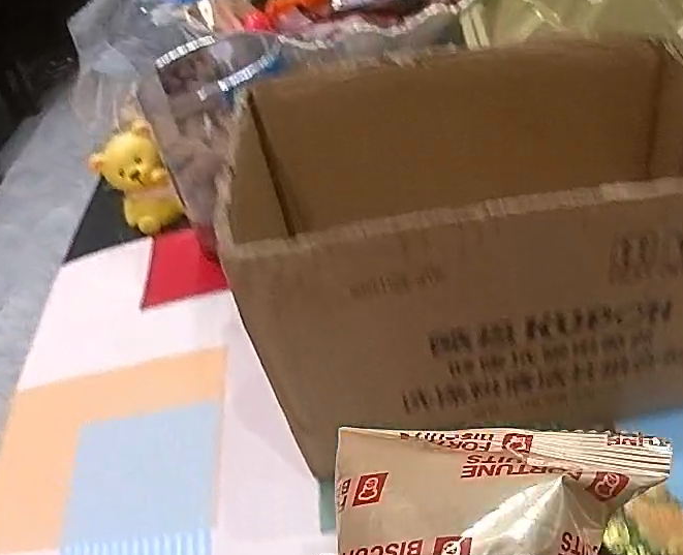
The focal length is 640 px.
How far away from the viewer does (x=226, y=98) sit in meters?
0.368

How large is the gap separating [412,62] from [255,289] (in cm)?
16.3

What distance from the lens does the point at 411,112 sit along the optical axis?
0.334m

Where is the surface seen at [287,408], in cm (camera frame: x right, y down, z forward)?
(-2.4, 5.5, 26.8)

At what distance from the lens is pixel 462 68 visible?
319 millimetres

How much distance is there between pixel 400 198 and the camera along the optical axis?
14.59 inches

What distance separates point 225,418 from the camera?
1.187ft

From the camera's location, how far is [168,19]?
1.936 feet

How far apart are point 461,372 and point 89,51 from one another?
43.6 cm

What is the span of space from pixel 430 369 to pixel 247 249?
94 mm

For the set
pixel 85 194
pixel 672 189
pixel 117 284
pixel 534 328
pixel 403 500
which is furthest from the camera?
pixel 85 194

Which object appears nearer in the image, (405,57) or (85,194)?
(405,57)

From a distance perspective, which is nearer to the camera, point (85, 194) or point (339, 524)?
point (339, 524)

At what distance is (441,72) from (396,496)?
10.47 inches

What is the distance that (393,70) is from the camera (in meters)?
0.319

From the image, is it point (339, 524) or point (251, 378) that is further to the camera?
point (251, 378)

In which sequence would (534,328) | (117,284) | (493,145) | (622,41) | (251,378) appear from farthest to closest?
(117,284) > (251,378) > (493,145) > (622,41) > (534,328)

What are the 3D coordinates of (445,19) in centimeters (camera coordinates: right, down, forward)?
(7.3, -20.8, 47.2)

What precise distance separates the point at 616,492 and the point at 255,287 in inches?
5.97

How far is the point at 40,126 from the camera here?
1.897m

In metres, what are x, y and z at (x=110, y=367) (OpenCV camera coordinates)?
(-0.160, 0.055, 0.415)

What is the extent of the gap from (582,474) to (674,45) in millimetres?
298

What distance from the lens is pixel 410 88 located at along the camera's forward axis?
1.069 feet
